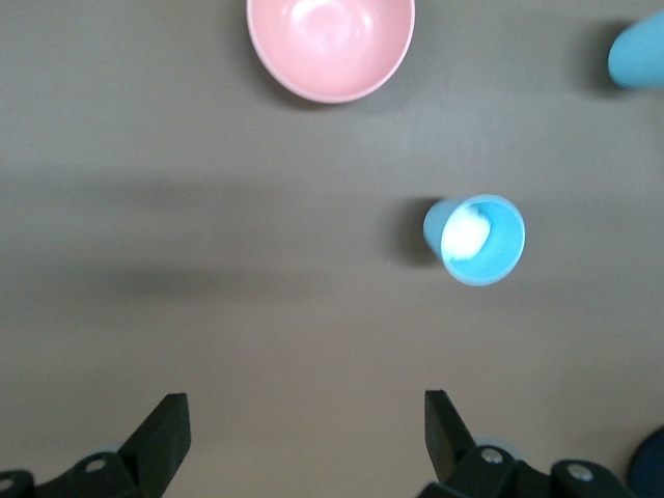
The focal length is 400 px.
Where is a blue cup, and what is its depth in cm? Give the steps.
Pixel: (637, 51)
Edges: (635, 24), (635, 88)
Size in pixels = 88 - 24 = 64 px
True size ≈ 5.6 cm
Distance from the camera = focal length * true size / size in pixels = 400 * 5.6 / 64 = 35.0 cm
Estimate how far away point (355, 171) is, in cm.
39.5
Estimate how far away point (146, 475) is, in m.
0.12
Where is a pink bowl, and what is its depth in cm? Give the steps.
Pixel: (330, 51)
Edges: (256, 51), (406, 51)
Size in pixels = 406 - 256 = 150 px
True size ≈ 12.0 cm
Distance from the camera = focal length * true size / size in pixels = 400 * 12.0 / 150 = 32.0 cm
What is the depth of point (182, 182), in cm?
38.1
